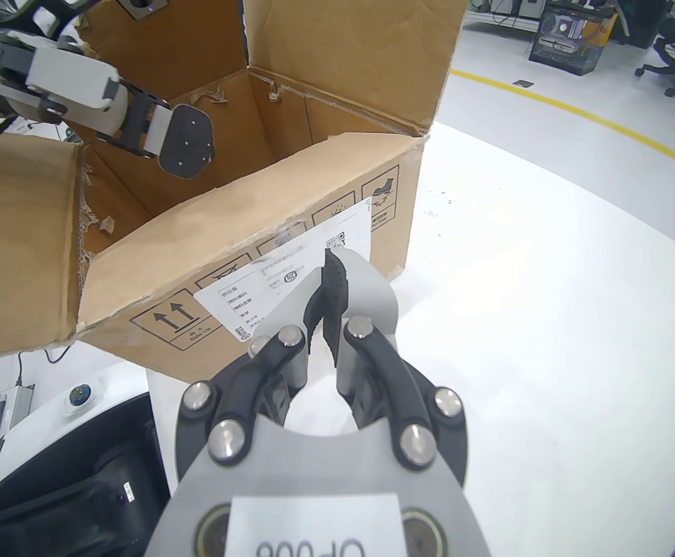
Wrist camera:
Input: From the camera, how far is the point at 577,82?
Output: 155.0 centimetres
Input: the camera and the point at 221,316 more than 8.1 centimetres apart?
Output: Yes
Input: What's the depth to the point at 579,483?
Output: 16.3 centimetres
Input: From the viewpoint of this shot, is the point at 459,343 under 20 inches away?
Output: Yes
